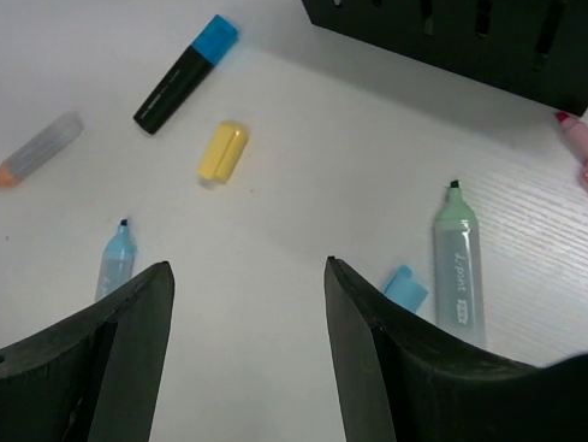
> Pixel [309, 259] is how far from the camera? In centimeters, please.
30.9 centimeters
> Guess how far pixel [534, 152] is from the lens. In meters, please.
0.285 meters
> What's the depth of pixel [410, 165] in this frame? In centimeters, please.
30.4 centimeters
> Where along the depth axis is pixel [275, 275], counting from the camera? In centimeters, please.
31.4 centimeters
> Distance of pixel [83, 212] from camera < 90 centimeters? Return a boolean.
true
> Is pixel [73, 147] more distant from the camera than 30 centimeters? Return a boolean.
true
